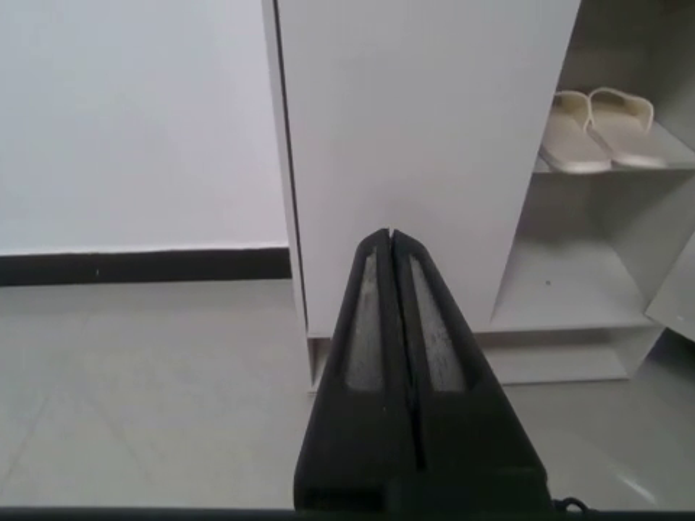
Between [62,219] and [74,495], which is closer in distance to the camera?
[74,495]

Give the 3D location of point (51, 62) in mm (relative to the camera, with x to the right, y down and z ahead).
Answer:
(-362, -242, 576)

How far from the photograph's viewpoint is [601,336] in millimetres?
684

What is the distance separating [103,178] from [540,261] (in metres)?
0.619

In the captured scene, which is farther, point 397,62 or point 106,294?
point 106,294

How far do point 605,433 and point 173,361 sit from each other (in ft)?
1.959

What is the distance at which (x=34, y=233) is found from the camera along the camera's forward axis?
71.5cm

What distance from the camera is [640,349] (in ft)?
2.039

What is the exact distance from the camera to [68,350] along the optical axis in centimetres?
68.2

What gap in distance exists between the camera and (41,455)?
57.6 cm

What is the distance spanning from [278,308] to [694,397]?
0.610m

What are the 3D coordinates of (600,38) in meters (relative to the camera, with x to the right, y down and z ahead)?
(0.310, -0.274, 0.576)

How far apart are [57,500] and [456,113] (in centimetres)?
59.7

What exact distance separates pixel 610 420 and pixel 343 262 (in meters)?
0.435

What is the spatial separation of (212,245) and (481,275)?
0.430m

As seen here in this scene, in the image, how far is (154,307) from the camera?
0.739 metres

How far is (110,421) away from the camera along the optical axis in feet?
1.996

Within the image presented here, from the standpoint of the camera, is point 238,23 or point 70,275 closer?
point 238,23

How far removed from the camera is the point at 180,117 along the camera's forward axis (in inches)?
24.43

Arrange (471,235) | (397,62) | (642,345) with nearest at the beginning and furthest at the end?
(397,62)
(471,235)
(642,345)

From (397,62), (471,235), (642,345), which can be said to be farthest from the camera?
(642,345)

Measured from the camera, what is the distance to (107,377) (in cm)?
65.5

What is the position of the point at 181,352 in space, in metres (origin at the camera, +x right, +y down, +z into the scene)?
(-0.242, 0.134, 0.684)
